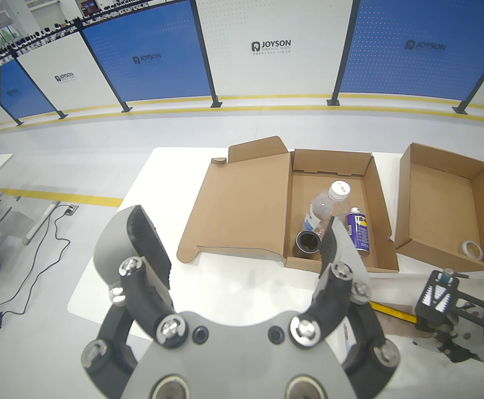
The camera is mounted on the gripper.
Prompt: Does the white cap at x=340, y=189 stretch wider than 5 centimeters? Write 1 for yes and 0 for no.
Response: 0

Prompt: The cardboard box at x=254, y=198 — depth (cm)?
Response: 47.2 centimeters.

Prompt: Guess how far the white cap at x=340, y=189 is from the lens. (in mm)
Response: 292 millimeters.

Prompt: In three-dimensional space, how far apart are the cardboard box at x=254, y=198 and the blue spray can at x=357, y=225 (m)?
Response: 0.243 meters.

